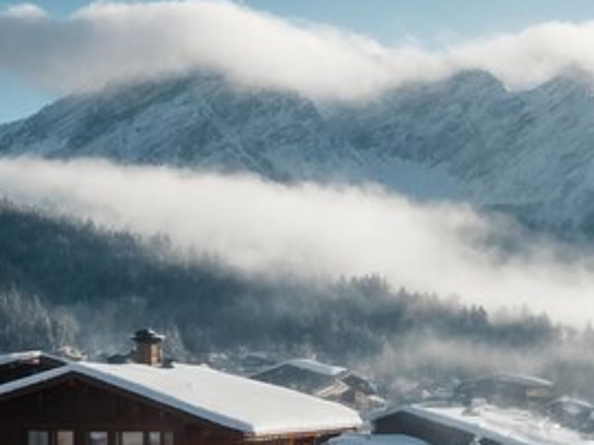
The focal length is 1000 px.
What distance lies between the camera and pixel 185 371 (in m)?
45.5

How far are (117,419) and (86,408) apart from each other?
1237mm

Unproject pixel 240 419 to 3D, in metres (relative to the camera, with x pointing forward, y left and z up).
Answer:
(36.76, 2.04, -7.19)

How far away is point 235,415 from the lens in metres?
37.2

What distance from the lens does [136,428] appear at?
3785 cm

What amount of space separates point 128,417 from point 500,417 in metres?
44.4

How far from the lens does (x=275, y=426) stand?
3837 cm

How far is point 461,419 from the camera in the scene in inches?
2726

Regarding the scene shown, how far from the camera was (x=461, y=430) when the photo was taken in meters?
67.7

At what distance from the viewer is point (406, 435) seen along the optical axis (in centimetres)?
7076

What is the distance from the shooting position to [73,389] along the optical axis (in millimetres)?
38579

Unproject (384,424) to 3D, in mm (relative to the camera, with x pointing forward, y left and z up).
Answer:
(72275, -6354, -14717)

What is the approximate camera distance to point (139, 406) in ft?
124

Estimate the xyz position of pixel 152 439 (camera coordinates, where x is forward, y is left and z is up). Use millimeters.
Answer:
(37839, 5297, -8067)
